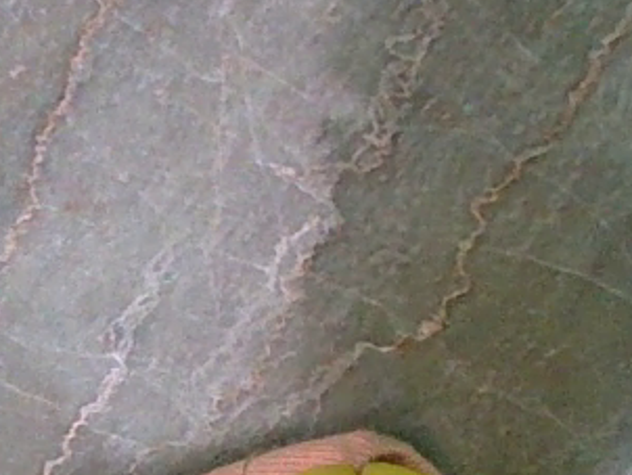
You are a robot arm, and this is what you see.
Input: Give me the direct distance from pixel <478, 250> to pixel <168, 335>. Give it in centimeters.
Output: 3.9 centimeters.
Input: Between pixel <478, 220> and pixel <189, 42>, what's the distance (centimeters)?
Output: 3.6 centimeters.
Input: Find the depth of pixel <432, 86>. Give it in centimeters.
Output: 8.2 centimeters.
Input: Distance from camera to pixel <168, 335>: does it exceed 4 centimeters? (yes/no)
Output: Yes.
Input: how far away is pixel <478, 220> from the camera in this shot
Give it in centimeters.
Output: 8.6 centimeters.
